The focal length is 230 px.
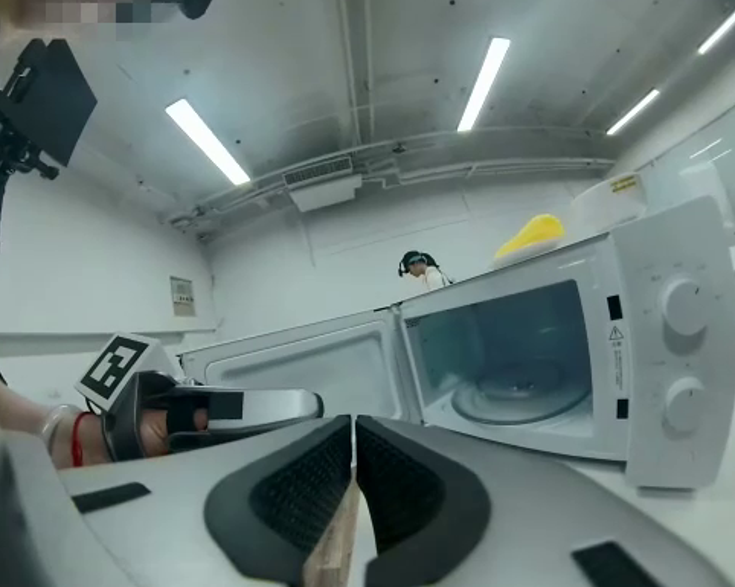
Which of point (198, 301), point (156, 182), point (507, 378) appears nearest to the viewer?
point (507, 378)

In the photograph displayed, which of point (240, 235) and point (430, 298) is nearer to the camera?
point (430, 298)

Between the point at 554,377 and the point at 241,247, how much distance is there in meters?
3.982

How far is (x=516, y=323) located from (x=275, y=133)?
9.962 feet

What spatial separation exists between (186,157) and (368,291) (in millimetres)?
2832

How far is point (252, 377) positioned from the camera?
0.292 m

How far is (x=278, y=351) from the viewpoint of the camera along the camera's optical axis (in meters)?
0.310

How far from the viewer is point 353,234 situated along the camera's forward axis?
3.323 meters

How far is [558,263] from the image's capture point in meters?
0.199

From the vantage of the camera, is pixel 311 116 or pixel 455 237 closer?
pixel 311 116

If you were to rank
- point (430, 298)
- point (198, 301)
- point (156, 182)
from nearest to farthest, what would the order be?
point (430, 298)
point (156, 182)
point (198, 301)

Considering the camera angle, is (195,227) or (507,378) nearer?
(507,378)

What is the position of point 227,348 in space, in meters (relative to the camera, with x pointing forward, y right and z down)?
(0.278, -0.192, 0.074)

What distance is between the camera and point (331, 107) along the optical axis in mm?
2188

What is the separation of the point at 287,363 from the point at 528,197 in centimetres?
437.1

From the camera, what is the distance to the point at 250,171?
2728mm

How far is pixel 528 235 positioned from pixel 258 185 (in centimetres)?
335.2

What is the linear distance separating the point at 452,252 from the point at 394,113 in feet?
6.585

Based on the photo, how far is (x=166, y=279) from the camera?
8.120 feet

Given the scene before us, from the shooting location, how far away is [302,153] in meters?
2.726

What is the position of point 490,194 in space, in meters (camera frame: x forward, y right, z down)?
(3.298, 1.944, -1.582)

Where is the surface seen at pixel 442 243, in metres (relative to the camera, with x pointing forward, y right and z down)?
(3.246, 1.096, -0.736)

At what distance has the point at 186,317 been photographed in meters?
2.735
